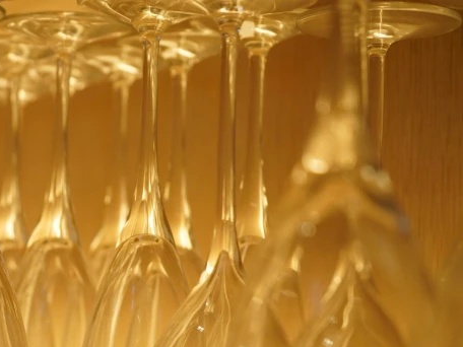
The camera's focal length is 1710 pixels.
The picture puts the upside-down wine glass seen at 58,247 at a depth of 82 cm.
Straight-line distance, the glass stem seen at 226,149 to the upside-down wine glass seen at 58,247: 14 cm.
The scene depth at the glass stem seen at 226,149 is 71 cm.
